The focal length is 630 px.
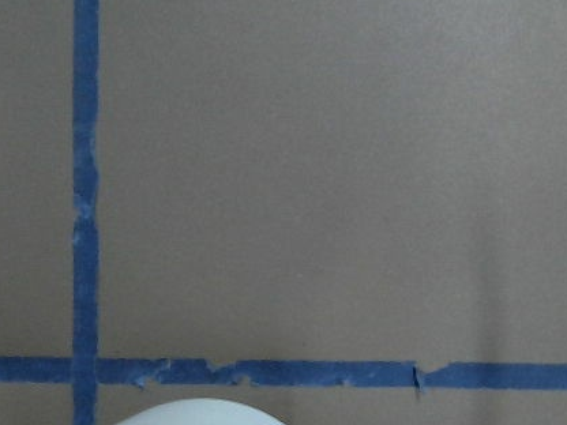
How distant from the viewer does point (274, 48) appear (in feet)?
0.803

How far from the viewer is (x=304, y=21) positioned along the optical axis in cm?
24.5

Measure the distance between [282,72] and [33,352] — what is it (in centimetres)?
14.3

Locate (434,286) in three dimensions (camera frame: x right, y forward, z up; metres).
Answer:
(0.056, 0.234, -0.028)

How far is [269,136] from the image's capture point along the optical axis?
0.242m

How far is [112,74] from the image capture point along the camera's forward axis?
0.811 feet

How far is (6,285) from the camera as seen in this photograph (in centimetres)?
24.2

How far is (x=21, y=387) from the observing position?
23.9cm

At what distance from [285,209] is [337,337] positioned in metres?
0.052

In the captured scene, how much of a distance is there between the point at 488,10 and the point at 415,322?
121 mm

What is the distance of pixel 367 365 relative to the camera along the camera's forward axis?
233mm

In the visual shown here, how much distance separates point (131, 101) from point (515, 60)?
0.147 metres

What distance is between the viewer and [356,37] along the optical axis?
244 mm

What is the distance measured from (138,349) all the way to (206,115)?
0.305 ft

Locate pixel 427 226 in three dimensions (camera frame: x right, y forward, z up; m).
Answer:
(0.054, 0.236, -0.005)

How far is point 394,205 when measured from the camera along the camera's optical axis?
9.34 inches

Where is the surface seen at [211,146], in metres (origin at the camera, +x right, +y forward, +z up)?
(-0.027, 0.243, 0.025)

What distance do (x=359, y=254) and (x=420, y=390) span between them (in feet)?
0.182
